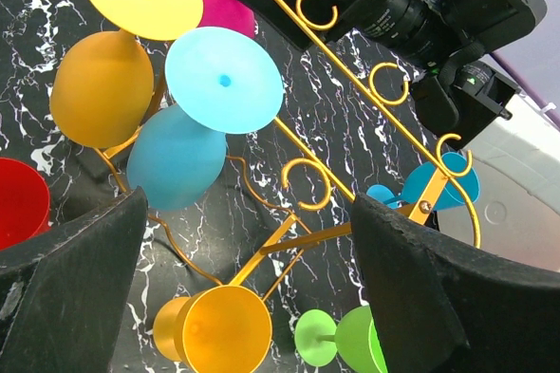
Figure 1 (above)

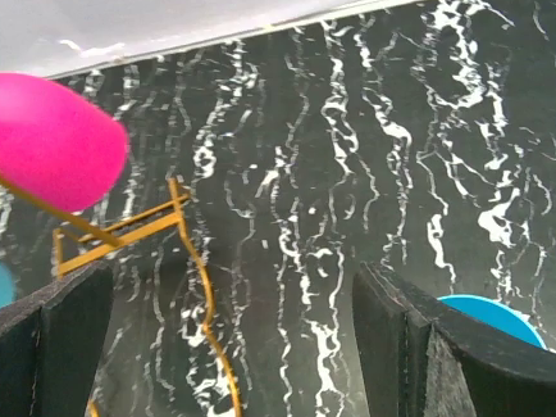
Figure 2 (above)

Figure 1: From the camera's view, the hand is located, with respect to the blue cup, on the right.
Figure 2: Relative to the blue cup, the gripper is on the left.
